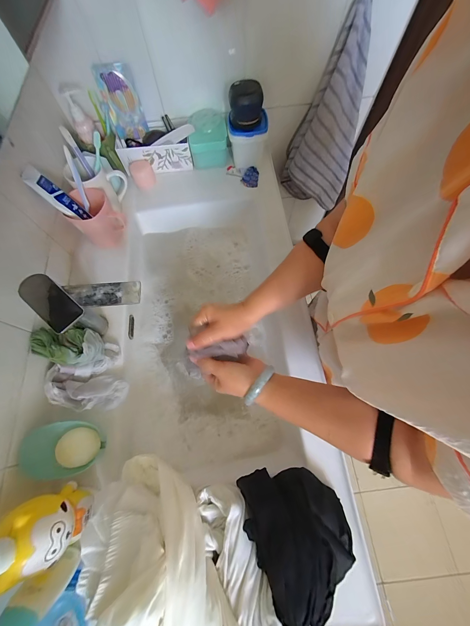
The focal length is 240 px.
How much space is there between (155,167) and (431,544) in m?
1.675

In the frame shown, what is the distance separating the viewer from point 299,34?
50.1 cm

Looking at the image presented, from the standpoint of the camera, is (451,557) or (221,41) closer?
(221,41)

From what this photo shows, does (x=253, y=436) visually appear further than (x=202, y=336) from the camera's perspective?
Yes

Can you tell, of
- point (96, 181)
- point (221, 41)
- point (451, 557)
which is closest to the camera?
point (96, 181)

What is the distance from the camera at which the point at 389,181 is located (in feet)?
0.730

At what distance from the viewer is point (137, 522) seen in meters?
0.307

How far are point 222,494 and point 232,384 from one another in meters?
0.167

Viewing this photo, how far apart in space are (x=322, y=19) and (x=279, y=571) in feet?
3.117

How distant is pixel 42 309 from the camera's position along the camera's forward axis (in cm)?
32.7

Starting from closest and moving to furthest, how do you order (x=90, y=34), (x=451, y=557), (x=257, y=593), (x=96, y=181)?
(x=257, y=593), (x=96, y=181), (x=90, y=34), (x=451, y=557)

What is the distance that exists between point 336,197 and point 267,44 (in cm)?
44.5

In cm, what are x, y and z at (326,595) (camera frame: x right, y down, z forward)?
(11.1, 34.5, 29.2)

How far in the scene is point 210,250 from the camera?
641mm

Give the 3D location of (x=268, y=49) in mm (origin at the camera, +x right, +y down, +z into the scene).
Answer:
(70, -555, 505)

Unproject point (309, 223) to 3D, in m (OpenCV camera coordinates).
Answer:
(0.326, -0.392, 1.054)

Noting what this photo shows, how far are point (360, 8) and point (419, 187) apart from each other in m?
0.566

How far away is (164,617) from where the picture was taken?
260 millimetres

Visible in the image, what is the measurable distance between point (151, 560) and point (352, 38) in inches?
37.90

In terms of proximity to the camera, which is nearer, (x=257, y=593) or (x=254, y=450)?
(x=257, y=593)

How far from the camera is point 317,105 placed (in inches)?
23.88

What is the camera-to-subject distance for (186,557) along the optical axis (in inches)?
11.50

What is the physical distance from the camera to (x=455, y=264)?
0.562 feet
